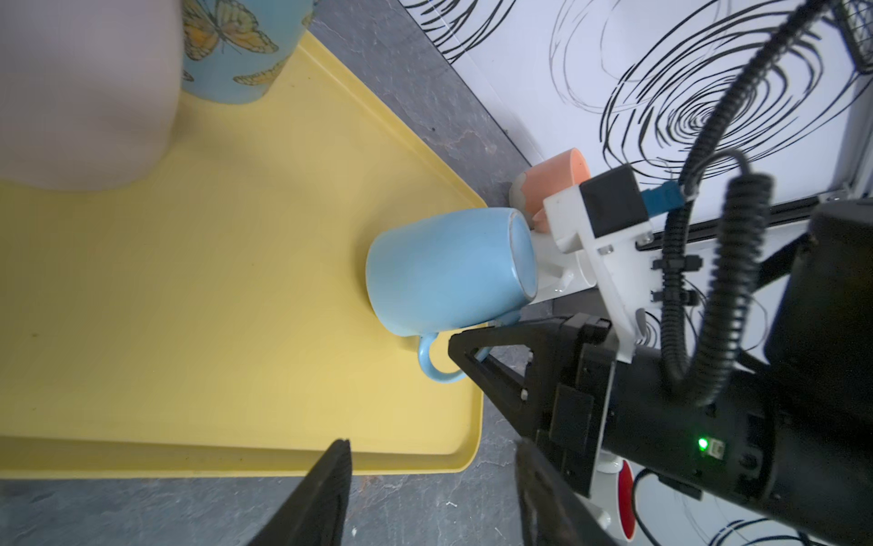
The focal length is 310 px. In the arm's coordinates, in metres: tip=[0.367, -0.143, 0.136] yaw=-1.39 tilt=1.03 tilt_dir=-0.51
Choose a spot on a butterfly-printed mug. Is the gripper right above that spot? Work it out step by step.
Butterfly-printed mug: pixel (241, 35)
Going straight down, the gripper lands at: (270, 413)
Gap right in the picture ~ -0.055 m
Gap up in the picture ~ 0.167 m
Picture right, in the arm's axes = (cos(yaw), sin(yaw)) = (cos(-1.39), sin(-1.39)) = (0.180, -0.984)
Picture up, in the arm's axes = (-sin(yaw), cos(yaw)) = (0.984, 0.180)
Move = gap right * picture right + gap up * picture up = -0.055 * (0.180, -0.984) + 0.167 * (0.984, 0.180) = (0.154, 0.084) m
New position = tip + move = (0.367, -0.143) + (0.154, 0.084) = (0.521, -0.059) m
Length of the move = sqrt(0.154**2 + 0.084**2) = 0.175 m
Lined up (within 0.02 m)? 0.175 >= 0.02, so no
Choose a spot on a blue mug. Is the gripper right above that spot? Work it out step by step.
Blue mug: pixel (453, 266)
Going straight down, the gripper lands at: (270, 413)
Gap right in the picture ~ 0.062 m
Gap up in the picture ~ 0.079 m
Picture right, in the arm's axes = (cos(yaw), sin(yaw)) = (cos(-1.39), sin(-1.39)) = (0.180, -0.984)
Picture up, in the arm's axes = (-sin(yaw), cos(yaw)) = (0.984, 0.180)
Move = gap right * picture right + gap up * picture up = 0.062 * (0.180, -0.984) + 0.079 * (0.984, 0.180) = (0.089, -0.047) m
New position = tip + move = (0.367, -0.143) + (0.089, -0.047) = (0.456, -0.190) m
Length of the move = sqrt(0.089**2 + (-0.047)**2) = 0.101 m
Lined up (within 0.02 m)? 0.101 >= 0.02, so no
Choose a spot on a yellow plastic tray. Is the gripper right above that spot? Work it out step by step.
Yellow plastic tray: pixel (198, 351)
Going straight down, the gripper lands at: (270, 413)
Gap right in the picture ~ -0.040 m
Gap up in the picture ~ 0.033 m
Picture right, in the arm's axes = (cos(yaw), sin(yaw)) = (cos(-1.39), sin(-1.39)) = (0.180, -0.984)
Picture up, in the arm's axes = (-sin(yaw), cos(yaw)) = (0.984, 0.180)
Move = gap right * picture right + gap up * picture up = -0.040 * (0.180, -0.984) + 0.033 * (0.984, 0.180) = (0.025, 0.045) m
New position = tip + move = (0.367, -0.143) + (0.025, 0.045) = (0.392, -0.098) m
Length of the move = sqrt(0.025**2 + 0.045**2) = 0.051 m
Lined up (within 0.02 m)? 0.051 >= 0.02, so no
